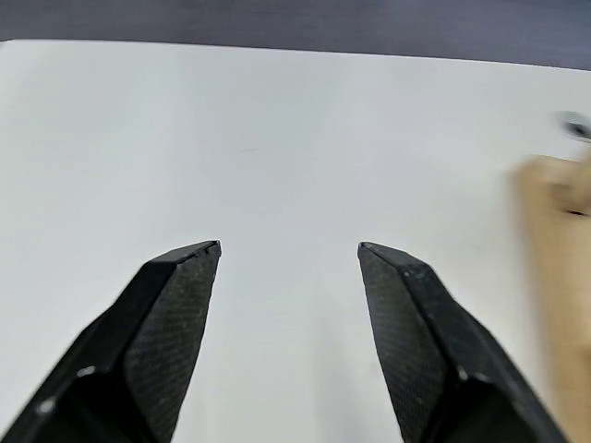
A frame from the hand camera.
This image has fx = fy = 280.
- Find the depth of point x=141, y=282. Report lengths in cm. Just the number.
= 6.3
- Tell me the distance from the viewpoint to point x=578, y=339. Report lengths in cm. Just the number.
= 17.5
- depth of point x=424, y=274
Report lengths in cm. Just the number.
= 6.8
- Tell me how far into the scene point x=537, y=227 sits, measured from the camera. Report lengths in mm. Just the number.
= 212
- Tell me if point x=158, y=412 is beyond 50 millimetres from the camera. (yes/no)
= yes
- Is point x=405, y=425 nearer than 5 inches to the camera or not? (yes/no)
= yes
